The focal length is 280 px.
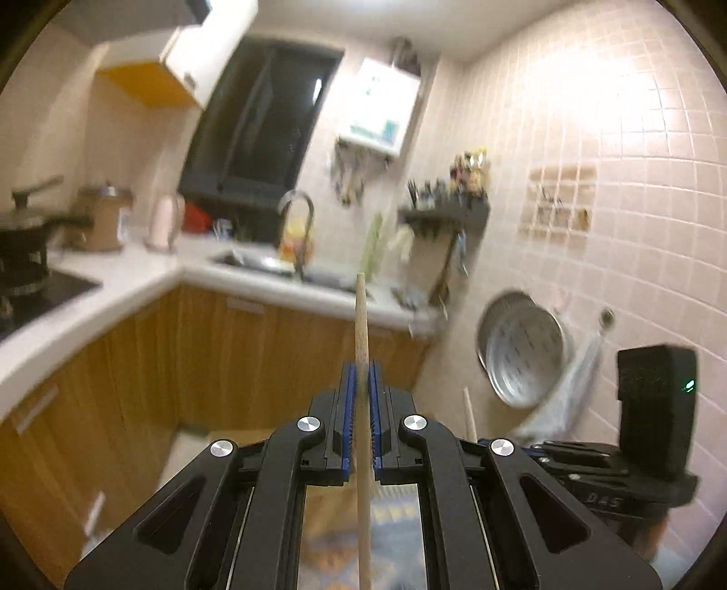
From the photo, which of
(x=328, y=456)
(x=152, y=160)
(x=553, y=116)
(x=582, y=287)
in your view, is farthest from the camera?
(x=152, y=160)

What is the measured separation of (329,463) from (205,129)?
1808 mm

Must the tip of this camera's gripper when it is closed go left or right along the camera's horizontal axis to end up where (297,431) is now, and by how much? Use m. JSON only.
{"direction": "left", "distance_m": 0.021}

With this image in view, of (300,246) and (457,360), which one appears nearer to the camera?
(457,360)

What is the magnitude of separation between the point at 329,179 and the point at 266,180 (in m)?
0.35

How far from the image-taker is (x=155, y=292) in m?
0.64

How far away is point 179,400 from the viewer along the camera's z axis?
3.198 ft

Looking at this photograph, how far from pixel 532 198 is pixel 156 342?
1.29m

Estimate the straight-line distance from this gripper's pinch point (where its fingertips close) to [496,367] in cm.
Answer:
70.0

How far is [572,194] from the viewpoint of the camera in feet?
1.84

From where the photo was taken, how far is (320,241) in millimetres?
1487

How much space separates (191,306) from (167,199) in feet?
1.52

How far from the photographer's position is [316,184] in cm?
140.0

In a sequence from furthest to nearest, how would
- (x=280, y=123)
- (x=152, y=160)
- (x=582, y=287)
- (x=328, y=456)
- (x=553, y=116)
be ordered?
(x=280, y=123), (x=152, y=160), (x=553, y=116), (x=582, y=287), (x=328, y=456)

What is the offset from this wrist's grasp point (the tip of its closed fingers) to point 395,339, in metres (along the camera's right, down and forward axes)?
(0.122, 0.119, 0.971)

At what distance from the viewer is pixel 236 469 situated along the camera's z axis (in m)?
0.07

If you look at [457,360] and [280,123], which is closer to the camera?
[457,360]

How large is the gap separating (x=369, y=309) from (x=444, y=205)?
46.5cm

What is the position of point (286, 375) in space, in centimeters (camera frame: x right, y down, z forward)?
(-30.6, 29.3, 105.0)

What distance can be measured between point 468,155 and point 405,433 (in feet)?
4.01

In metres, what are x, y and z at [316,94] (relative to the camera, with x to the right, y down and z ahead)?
(-0.282, -1.204, 1.286)

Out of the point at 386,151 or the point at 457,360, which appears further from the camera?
the point at 386,151

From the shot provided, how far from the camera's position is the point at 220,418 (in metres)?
1.04

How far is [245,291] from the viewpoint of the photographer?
916 millimetres

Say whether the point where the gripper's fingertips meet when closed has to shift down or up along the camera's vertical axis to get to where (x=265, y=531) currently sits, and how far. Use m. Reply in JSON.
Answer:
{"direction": "down", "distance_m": 0.017}

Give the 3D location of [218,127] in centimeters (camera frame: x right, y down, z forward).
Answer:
(-85.0, -101.2, 123.1)

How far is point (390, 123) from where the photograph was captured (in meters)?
1.25
